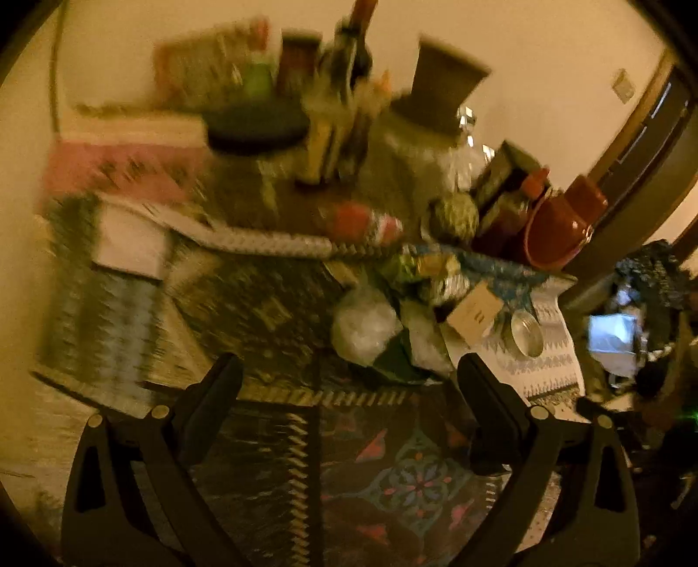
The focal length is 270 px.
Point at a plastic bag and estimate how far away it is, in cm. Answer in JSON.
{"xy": [364, 326], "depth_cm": 19.6}
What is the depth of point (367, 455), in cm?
19.3
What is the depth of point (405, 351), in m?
0.211
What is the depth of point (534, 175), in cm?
27.8
